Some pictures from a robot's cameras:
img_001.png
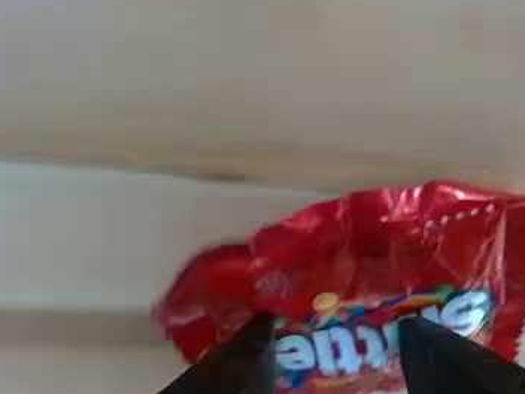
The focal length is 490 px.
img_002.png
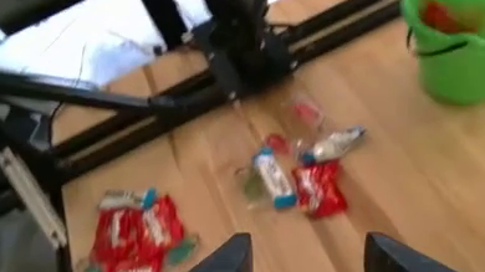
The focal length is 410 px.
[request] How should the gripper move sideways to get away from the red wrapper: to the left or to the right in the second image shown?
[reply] left
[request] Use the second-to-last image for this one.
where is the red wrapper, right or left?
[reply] right
